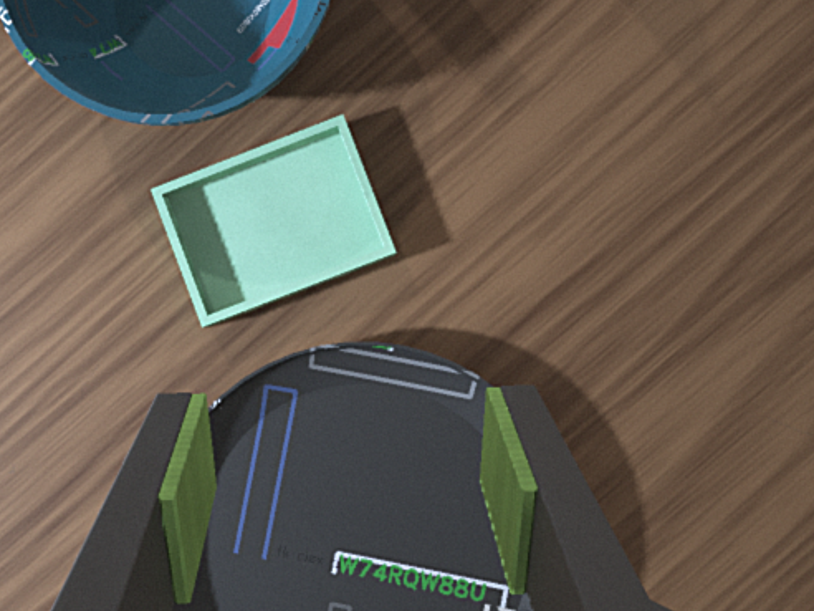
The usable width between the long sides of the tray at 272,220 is 4.6 centimeters.
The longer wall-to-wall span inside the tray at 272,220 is 6.7 centimeters.
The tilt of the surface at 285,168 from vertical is 90 degrees.
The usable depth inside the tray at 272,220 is 0.8 centimeters.
